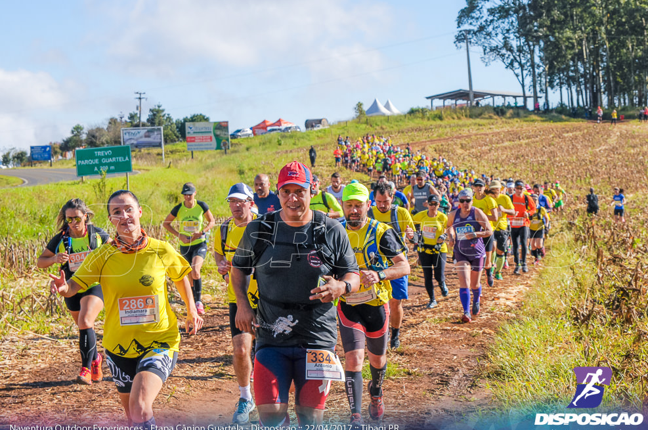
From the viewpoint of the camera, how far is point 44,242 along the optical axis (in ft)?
39.0

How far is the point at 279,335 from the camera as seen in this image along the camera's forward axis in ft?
11.6

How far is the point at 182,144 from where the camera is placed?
68808 millimetres

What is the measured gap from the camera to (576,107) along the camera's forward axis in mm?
66546

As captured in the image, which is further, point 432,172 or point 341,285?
point 432,172

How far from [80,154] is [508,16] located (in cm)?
6431

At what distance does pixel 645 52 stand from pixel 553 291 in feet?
230

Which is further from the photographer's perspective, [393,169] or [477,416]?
[393,169]

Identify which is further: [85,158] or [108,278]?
[85,158]

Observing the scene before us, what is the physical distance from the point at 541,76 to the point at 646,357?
74.4m

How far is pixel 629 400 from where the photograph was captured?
205 inches

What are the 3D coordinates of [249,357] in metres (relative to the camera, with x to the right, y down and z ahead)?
(-0.71, 1.36, 5.32)

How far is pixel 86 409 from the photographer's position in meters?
5.60

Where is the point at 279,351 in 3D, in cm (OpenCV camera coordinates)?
(-28, 87, 355)

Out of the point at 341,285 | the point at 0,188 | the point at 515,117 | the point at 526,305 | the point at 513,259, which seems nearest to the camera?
the point at 341,285

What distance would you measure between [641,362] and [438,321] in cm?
353

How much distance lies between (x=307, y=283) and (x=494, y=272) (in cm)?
1012

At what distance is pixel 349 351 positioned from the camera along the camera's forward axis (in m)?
4.88

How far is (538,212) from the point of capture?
13655 millimetres

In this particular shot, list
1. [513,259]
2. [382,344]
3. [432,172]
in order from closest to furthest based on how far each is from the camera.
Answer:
1. [382,344]
2. [513,259]
3. [432,172]

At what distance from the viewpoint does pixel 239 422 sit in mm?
5168

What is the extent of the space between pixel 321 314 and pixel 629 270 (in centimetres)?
735

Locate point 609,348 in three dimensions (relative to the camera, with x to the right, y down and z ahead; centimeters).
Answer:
(333, 156, 650)
